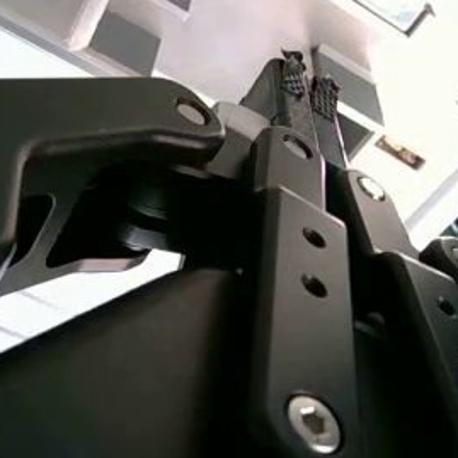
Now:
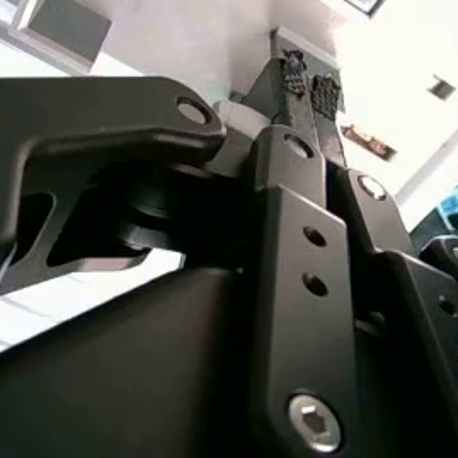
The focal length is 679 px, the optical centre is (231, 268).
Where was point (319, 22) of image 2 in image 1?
[358, 40]
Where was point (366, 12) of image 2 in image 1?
[404, 31]
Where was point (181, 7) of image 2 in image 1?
[227, 26]
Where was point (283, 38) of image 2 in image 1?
[323, 54]
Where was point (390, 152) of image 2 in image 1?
[420, 161]
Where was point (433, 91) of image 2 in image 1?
out of view
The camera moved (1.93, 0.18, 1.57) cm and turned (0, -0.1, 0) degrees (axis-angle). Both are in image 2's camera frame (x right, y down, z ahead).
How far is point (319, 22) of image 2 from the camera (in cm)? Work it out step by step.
In image 1: (358, 40)
Lens distortion: small
With the camera's turn undone = (358, 40) rotated by (0, 0.1, 0) degrees = (359, 40)
Parallax in x = 359 - 319 = 40 px
Pixels from centre = 359 - 231 = 128 px
Depth = (focal length * move right - pixels from centre * move ahead) / parallax = (679 * 1.93 - 128 * 1.57) / 40 = (1310.47 - 200.96) / 40 = 1109.51 / 40 = 27.7 cm
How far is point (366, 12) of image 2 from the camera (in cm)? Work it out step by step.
In image 1: (404, 31)
Lens distortion: small
With the camera's turn undone = (404, 31) rotated by (0, 0.1, 0) degrees = (405, 31)
Parallax in x = 405 - 366 = 39 px
Pixels from centre = 405 - 231 = 174 px
Depth = (focal length * move right - pixels from centre * move ahead) / parallax = (679 * 1.93 - 174 * 1.57) / 39 = (1310.47 - 273.18) / 39 = 1037.29 / 39 = 26.6 cm
